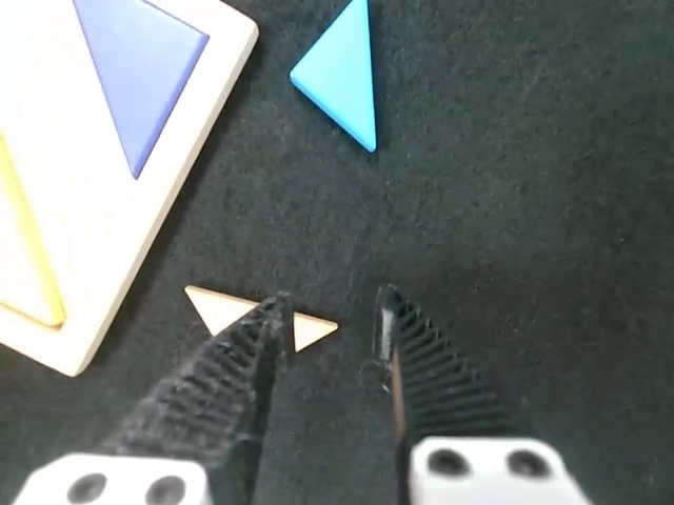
- the light blue triangle located at column 342, row 74 / the small pale wooden triangle located at column 226, row 311 distance: 8.1 cm
- pixel column 539, row 55 / pixel column 20, row 58 distance: 16.0 cm
- pixel column 552, row 389 / pixel column 37, row 359 distance: 16.6 cm
- pixel column 96, row 88 / pixel column 355, row 470 distance: 14.6 cm
- the light blue triangle located at column 342, row 74 camera range: 14.3 cm
- pixel column 539, row 55 camera distance: 15.4 cm
